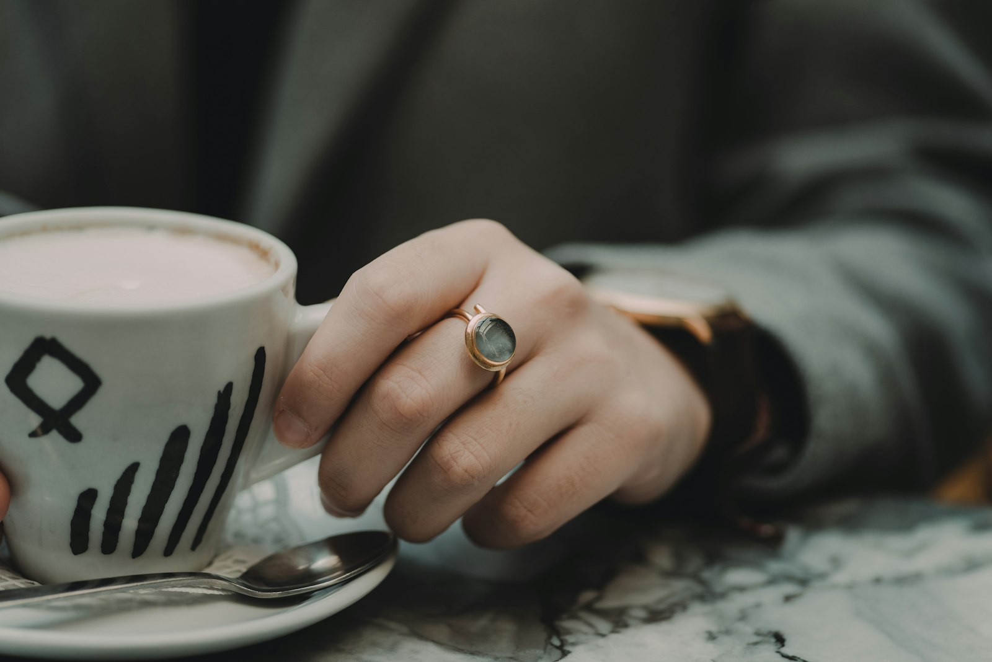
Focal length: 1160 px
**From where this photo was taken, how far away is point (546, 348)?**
Around 295 mm.

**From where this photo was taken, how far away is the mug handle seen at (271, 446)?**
Around 288 mm.

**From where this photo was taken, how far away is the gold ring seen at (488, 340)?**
Around 274 mm.

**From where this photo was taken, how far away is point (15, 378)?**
Around 246 mm.

